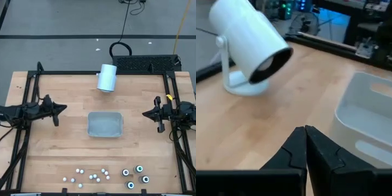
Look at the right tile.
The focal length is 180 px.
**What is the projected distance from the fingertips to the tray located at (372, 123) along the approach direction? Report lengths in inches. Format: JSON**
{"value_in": 8.9}

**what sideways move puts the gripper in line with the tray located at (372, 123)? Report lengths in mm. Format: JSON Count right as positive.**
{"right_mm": 166}

